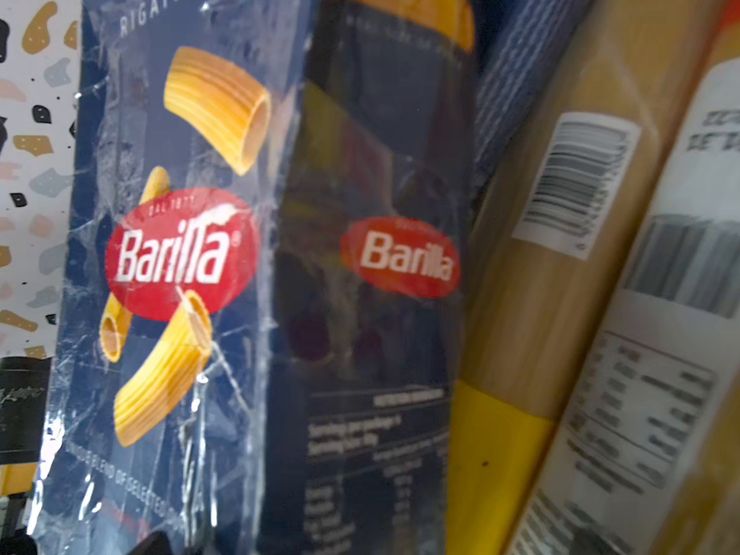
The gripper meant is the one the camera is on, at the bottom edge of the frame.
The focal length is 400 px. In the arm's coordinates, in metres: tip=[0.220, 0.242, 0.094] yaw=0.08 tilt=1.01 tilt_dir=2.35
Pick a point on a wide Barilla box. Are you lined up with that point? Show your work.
Wide Barilla box: at (263, 313)
Spot straight below the gripper: (367, 550)
Error right in the image: about 0.011 m (measured in the arm's xy plane; from this camera angle, the point appears left of the landing spot)
Error up in the image: about 0.045 m
Image right, in the arm's axes = (cos(yaw), sin(yaw)) = (cos(0.08), sin(0.08)) = (0.997, 0.080)
Image up, in the arm's axes = (-sin(yaw), cos(yaw)) = (-0.080, 0.997)
Move = error right * image right + error up * image up = 0.011 * (0.997, 0.080) + 0.045 * (-0.080, 0.997) = (0.007, 0.046) m
Target = tip + move = (0.220, 0.242) + (0.007, 0.046) = (0.227, 0.288) m
Distance to move = sqrt(0.007^2 + 0.046^2) = 0.047 m
Lined up (within 0.02 m)? 0.047 >= 0.02, so no
